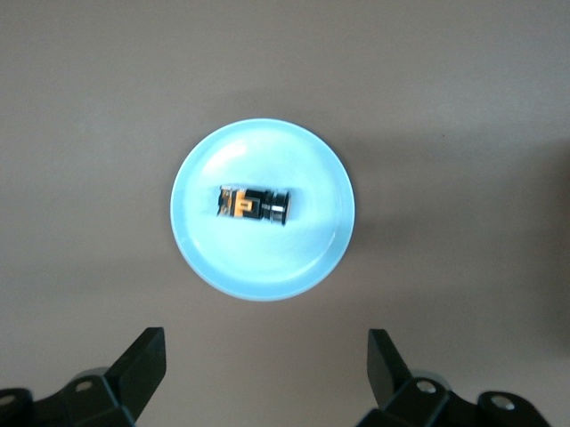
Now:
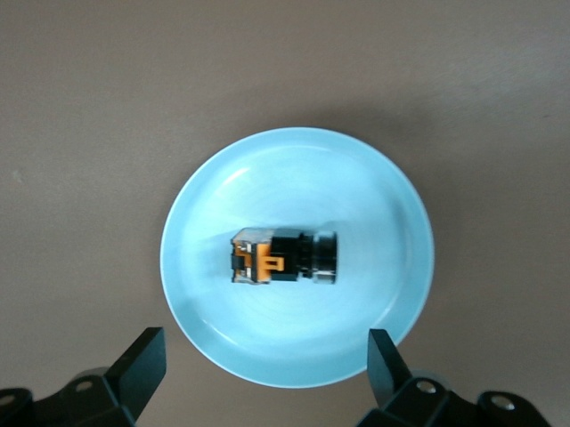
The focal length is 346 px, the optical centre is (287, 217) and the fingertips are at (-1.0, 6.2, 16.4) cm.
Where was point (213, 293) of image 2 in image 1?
[203, 225]
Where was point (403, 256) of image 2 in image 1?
[335, 217]
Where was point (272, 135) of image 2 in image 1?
[256, 123]
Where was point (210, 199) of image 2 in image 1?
[210, 160]
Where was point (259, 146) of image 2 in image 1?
[248, 128]
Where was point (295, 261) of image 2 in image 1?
[259, 205]
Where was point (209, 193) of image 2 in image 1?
[210, 156]
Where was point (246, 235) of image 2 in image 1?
[230, 185]
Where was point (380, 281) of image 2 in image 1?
[319, 232]
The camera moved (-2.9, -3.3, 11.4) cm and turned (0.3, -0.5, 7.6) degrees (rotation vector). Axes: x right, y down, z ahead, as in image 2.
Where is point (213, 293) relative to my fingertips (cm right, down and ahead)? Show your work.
Match in image 1: (203, 225)
Lens distortion: small
Corrected for the turn = (203, 225) rotated by (-0.3, 0.5, -7.6) degrees = (208, 238)
Shift in y = 238 - 293 = -55 px
Pixels from centre = 238 - 217 = 21 px
Depth = (focal length * move down - pixels from centre * move ahead) / shift = (346 * (-3.3) - 21 * 11.4) / (-55) = (-1141.8 - 239.4) / (-55) = -1381.2 / (-55) = 25.1 cm
Right of the camera = (x - centre x) * depth / focal length = (213 - 287) * 25.1 / 346 = -5.4 cm
Down from the camera = (y - centre y) * depth / focal length = (293 - 217) * 25.1 / 346 = 5.5 cm
Offset = (right, down, depth) - fingertips = (-5.4, 5.5, 25.1) - (-1.0, 6.2, 16.4) = (-4.4, -0.7, 8.7) cm
Between the fingers? no
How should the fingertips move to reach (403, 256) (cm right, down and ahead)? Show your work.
Match in image 1: (335, 217)
Lens distortion: small
Corrected for the turn = (335, 217) rotated by (-0.3, 0.5, -7.6) degrees = (338, 212)
Shift in x = 338 - 403 = -65 px
Pixels from centre = 338 - 287 = 51 px
Depth = (focal length * move right - pixels from centre * move ahead) / shift = (346 * (-2.9) - 51 * 11.4) / (-65) = (-1003.4 - 581.4) / (-65) = -1584.8 / (-65) = 24.4 cm
Right of the camera = (x - centre x) * depth / focal length = (403 - 287) * 24.4 / 346 = 8.2 cm
Down from the camera = (y - centre y) * depth / focal length = (256 - 217) * 24.4 / 346 = 2.8 cm
Offset = (right, down, depth) - fingertips = (8.2, 2.8, 24.4) - (-1.0, 6.2, 16.4) = (9.2, -3.4, 8.0) cm
Between the fingers? no
